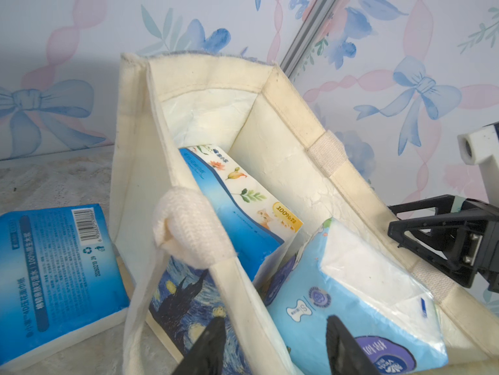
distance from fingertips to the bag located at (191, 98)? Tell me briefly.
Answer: 6.2 in from the fingertips.
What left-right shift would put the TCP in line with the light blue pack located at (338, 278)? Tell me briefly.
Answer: From here, 1.5 in right.
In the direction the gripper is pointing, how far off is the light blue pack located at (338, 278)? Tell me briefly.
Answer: 1.5 in ahead.
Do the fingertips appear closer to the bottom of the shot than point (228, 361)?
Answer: No.
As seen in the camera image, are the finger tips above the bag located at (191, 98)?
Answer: No.
